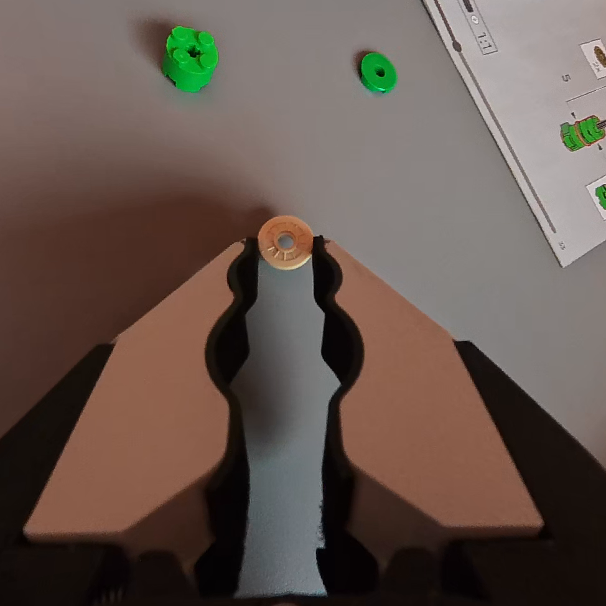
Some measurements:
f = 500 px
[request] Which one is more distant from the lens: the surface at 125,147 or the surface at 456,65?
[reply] surface at 456,65
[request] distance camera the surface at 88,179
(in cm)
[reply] 13.9
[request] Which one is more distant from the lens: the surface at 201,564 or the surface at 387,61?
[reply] surface at 387,61
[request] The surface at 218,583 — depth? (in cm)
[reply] 13.3
